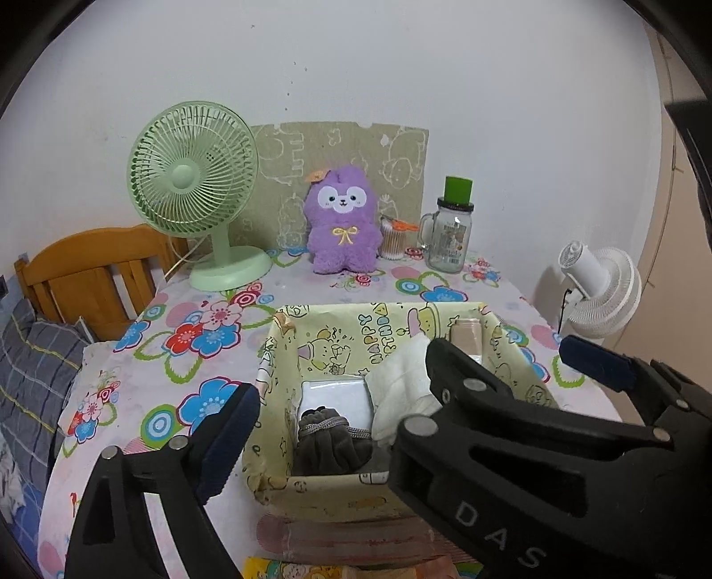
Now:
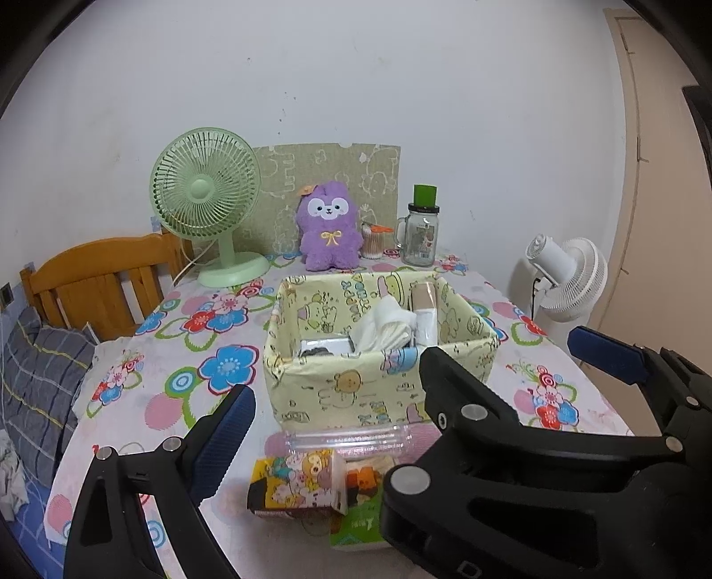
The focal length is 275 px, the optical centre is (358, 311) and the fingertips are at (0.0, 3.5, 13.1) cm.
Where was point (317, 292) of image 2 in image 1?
[325, 328]
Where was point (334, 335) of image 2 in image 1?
[347, 377]
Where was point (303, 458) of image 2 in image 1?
[305, 573]
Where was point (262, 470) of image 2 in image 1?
[254, 575]
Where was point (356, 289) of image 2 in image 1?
[378, 324]
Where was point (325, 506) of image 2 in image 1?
out of view
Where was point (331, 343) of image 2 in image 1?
[342, 387]
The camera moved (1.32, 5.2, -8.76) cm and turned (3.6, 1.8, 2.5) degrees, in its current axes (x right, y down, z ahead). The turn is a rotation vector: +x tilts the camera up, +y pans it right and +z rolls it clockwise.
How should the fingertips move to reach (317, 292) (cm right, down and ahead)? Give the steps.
Same point in image 1: (325, 328)
Lens distortion: small
With the camera's turn undone = (325, 328) rotated by (-3.6, -1.8, -2.5) degrees = (317, 347)
Shift in y = 347 - 292 = 55 px
Pixels from centre = 347 - 311 = 36 px
Depth = (focal length × move down - pixels from centre × move ahead) / shift = (275 × 5.2 - 36 × (-8.76)) / 55 = (1430 - (-315.36)) / 55 = 1745.36 / 55 = 31.7 cm
Right of the camera = (x - centre x) × depth / focal length = (317 - 358) × 31.7 / 275 = -4.7 cm
Down from the camera = (y - centre y) × depth / focal length = (292 - 311) × 31.7 / 275 = -2.2 cm
Offset = (right, down, depth) - fingertips = (-4.7, -2.2, 31.7) - (0.0, 3.5, 13.1) = (-4.7, -5.7, 18.6) cm
Is that point where the fingertips would close? no
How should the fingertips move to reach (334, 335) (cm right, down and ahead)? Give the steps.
Same point in image 1: (347, 377)
Lens distortion: small
With the camera's turn undone = (347, 377) rotated by (-3.6, -1.8, -2.5) degrees = (341, 396)
Shift in y = 396 - 335 = 61 px
Pixels from centre = 396 - 311 = 85 px
Depth = (focal length × move down - pixels from centre × move ahead) / shift = (275 × 5.2 - 85 × (-8.76)) / 61 = (1430 - (-744.6)) / 61 = 2174.6 / 61 = 35.6 cm
Right of the camera = (x - centre x) × depth / focal length = (334 - 358) × 35.6 / 275 = -3.1 cm
Down from the camera = (y - centre y) × depth / focal length = (335 - 311) × 35.6 / 275 = 3.1 cm
Offset = (right, down, depth) - fingertips = (-3.1, 3.1, 35.6) - (0.0, 3.5, 13.1) = (-3.1, -0.4, 22.5) cm
Is that point where the fingertips would close? no
